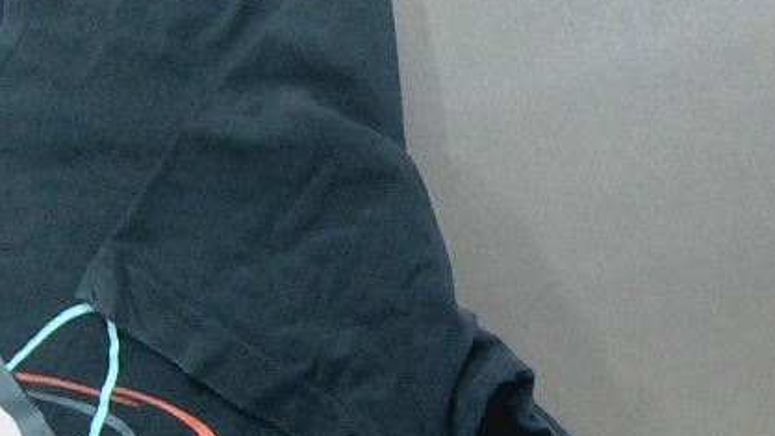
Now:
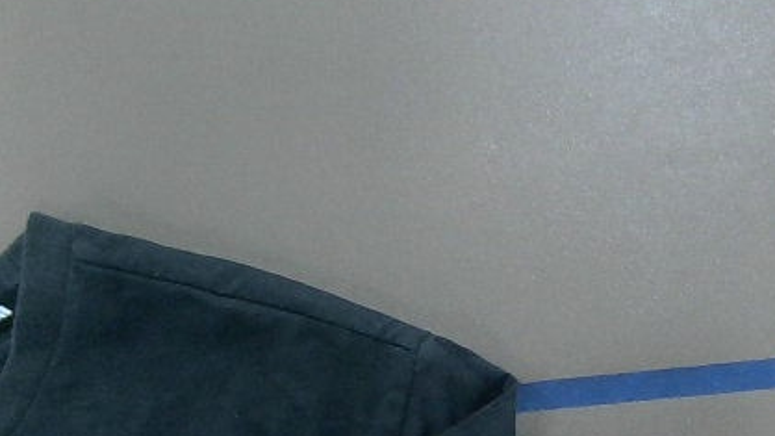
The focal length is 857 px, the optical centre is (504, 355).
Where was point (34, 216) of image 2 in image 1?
out of view
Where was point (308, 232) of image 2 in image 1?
out of view
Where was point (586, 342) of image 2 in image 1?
out of view
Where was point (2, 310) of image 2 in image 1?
out of view
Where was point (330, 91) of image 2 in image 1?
out of view
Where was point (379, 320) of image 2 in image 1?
out of view
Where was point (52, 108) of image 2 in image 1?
out of view
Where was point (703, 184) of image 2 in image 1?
out of view
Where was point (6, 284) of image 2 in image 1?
out of view
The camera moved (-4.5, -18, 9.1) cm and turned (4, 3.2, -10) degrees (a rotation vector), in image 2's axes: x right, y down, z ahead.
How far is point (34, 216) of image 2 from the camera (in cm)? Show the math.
Same point in image 1: out of view, so can't triangulate
Depth by eye: about 30.6 cm
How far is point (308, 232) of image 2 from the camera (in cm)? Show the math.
Same point in image 1: out of view, so can't triangulate
Depth by eye: about 30.2 cm
